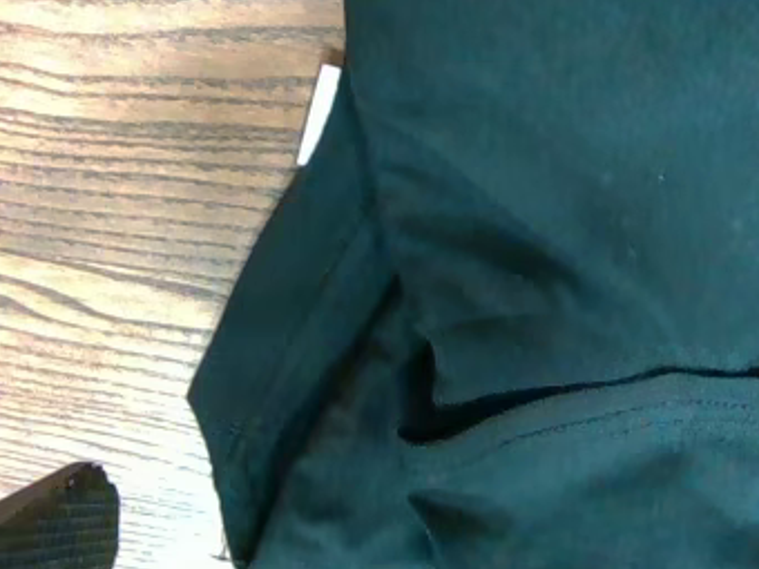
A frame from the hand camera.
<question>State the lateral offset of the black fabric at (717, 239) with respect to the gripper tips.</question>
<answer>2.4 inches to the right</answer>
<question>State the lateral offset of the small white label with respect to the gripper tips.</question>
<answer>1.3 inches to the left</answer>
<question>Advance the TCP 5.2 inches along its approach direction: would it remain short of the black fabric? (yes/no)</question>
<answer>No</answer>
